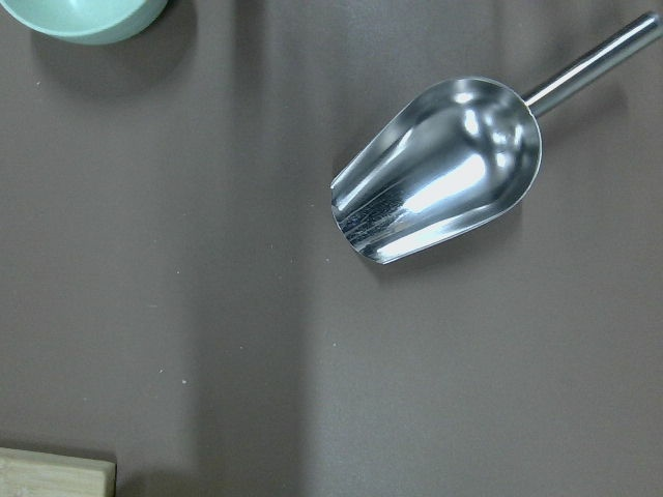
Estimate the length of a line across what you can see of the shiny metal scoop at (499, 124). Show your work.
True span: about 7.9 cm
Opposite edges: (476, 77), (530, 186)
Apparent span = sqrt((530 - 476)^2 + (186 - 77)^2) = 122 px
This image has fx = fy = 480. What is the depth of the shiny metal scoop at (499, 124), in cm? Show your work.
Distance = focal length * true span / apparent span = 480 * 7.9 / 122 = 31.1 cm
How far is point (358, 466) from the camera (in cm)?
35.2
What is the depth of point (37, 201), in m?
0.375
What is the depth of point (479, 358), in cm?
34.8
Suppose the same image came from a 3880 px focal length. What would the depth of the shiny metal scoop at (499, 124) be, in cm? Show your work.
Distance = focal length * true span / apparent span = 3880 * 7.9 / 122 = 251.2 cm
